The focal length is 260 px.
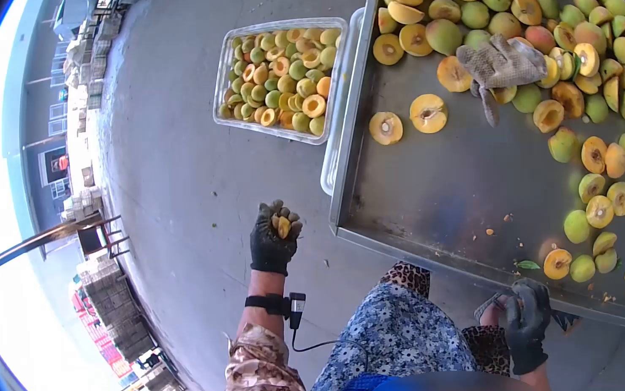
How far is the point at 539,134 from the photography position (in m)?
0.310

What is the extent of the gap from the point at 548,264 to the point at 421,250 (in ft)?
0.859

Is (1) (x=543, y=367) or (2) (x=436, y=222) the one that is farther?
(2) (x=436, y=222)

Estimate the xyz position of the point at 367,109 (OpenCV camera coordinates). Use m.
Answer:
(0.102, -0.166, 0.474)

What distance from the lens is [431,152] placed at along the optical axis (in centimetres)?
43.1

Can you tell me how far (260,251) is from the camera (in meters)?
0.460

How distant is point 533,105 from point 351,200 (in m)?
0.406

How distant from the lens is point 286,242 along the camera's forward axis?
492 mm

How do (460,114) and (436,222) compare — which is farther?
(436,222)

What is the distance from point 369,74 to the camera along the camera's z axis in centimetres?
44.7

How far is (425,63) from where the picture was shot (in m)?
0.406

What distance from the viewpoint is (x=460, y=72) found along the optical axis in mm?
347

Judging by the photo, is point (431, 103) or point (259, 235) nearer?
point (431, 103)

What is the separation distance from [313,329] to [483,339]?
2.913 feet

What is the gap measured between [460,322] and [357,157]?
82.0cm

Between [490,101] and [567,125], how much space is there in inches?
6.36

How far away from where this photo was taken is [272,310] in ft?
1.306

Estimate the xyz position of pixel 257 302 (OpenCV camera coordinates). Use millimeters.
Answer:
(-98, 177, 407)

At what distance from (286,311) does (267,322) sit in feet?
0.184

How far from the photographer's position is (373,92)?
0.461 meters

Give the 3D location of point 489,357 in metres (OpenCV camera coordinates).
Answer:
(0.491, 0.476, 0.509)
